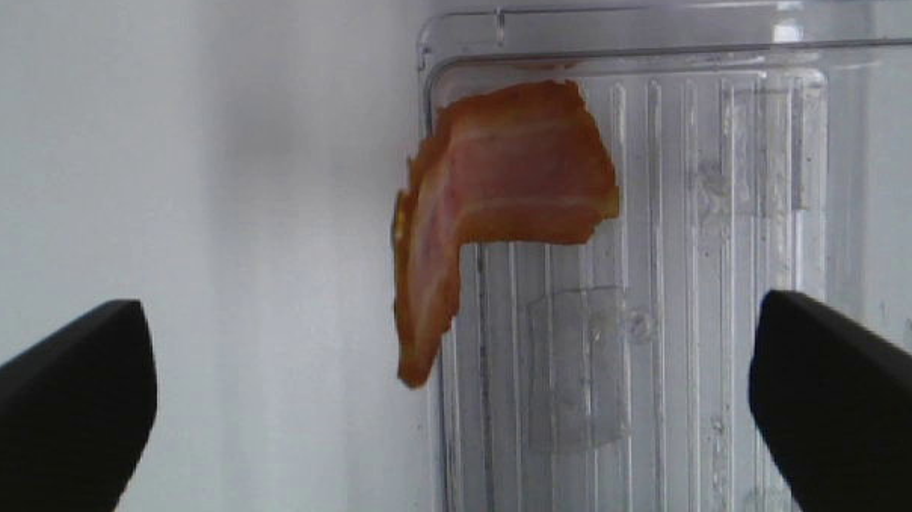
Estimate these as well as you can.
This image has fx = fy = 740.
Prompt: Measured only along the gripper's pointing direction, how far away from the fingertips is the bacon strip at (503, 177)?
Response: That'd be 106 mm.

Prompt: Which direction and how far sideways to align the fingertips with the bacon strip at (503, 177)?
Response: 17 mm right, roughly.

